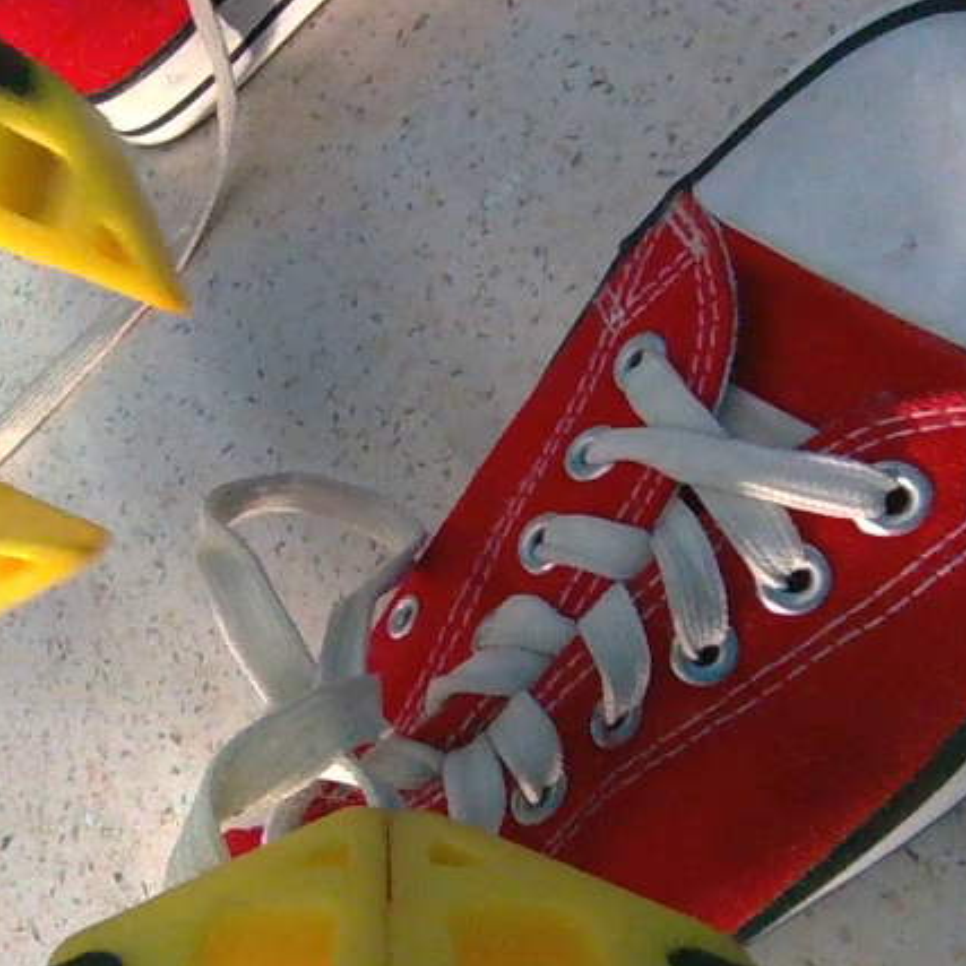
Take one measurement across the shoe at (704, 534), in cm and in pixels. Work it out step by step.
Physical size ≈ 9.0 cm
Endpoints: (565, 342), (919, 829)
Apparent size = √((919 - 565)² + (829 - 342)²) = 602 px
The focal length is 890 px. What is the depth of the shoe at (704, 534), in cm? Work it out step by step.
Depth = focal length · physical size / apparent size = 890 · 9.0 / 602 = 13.3 cm
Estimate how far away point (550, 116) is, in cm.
20.6
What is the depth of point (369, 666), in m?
0.156
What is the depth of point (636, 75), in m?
0.195
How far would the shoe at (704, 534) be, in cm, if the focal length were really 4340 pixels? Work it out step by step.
Depth = focal length · physical size / apparent size = 4340 · 9.0 / 602 = 64.9 cm
